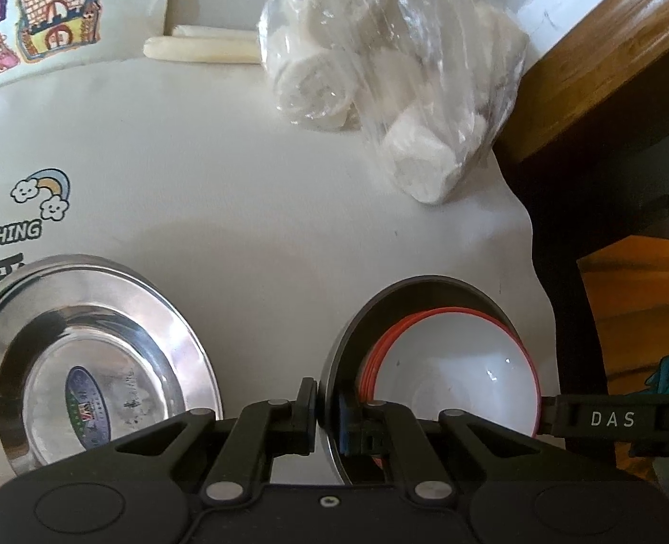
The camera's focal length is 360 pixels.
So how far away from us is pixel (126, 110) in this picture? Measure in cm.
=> 22.5 cm
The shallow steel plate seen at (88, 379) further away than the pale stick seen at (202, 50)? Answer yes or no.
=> No
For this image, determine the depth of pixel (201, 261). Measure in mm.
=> 211 mm
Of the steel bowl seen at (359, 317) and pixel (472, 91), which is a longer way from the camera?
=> Pixel (472, 91)
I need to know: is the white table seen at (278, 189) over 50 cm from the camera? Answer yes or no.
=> No
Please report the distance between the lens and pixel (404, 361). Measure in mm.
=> 159 mm
